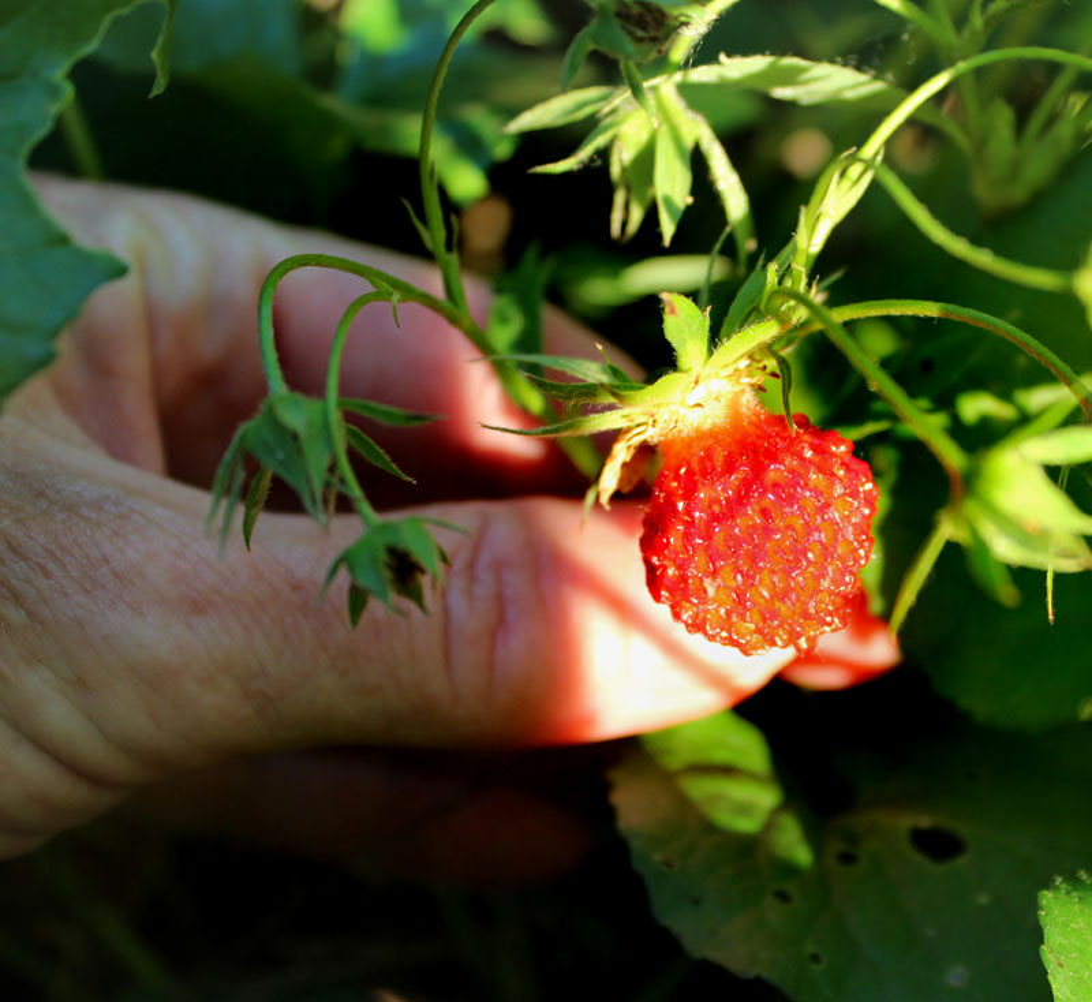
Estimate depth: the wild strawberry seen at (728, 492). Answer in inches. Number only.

5

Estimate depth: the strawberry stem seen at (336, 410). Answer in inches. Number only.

5

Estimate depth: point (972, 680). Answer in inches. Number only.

7

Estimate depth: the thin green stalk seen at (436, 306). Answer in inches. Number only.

5

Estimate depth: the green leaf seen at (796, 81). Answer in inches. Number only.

5

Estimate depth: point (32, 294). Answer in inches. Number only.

5

